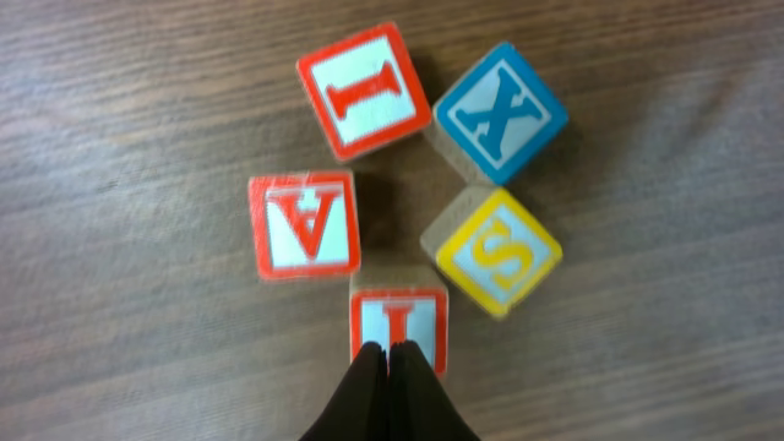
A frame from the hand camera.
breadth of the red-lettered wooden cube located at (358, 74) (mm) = 29
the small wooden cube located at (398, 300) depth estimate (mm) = 116
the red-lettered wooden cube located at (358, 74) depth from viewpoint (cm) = 10.9
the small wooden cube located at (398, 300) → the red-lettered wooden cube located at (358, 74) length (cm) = 6.5
